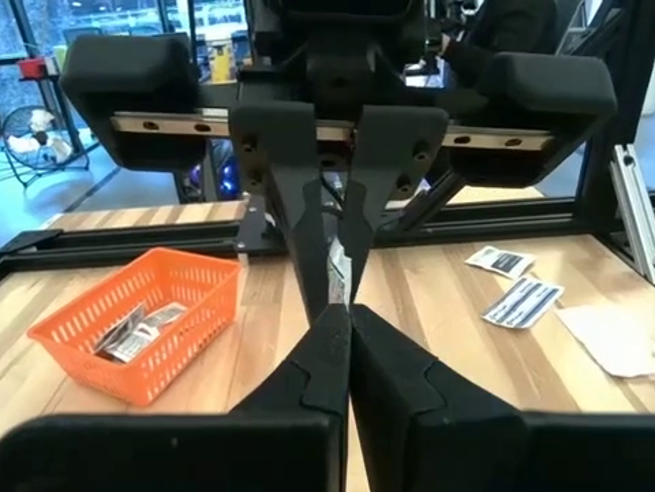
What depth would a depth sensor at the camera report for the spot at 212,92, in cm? ~17.1 cm
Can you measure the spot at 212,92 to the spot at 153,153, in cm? ~3.4 cm
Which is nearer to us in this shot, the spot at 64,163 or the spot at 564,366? The spot at 564,366
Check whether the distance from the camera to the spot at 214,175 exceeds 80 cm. Yes
